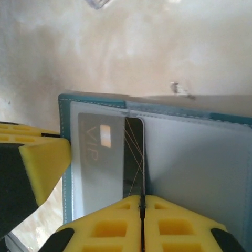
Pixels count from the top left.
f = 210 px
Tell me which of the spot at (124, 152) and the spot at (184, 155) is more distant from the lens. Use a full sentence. Comparing the spot at (184, 155) and the spot at (124, 152), the more distant object is the spot at (124, 152).
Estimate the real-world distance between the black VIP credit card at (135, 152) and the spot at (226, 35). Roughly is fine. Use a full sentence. Between the black VIP credit card at (135, 152) and the spot at (226, 35), the distance is 64 mm.
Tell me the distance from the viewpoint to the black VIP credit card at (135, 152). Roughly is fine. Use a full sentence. The black VIP credit card at (135, 152) appears at a camera distance of 103 mm.
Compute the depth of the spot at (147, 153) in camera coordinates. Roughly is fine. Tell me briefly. The depth of the spot at (147, 153) is 99 mm.
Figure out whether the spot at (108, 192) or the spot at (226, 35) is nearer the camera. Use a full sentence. Looking at the spot at (226, 35) and the spot at (108, 192), the camera sits closer to the spot at (226, 35).
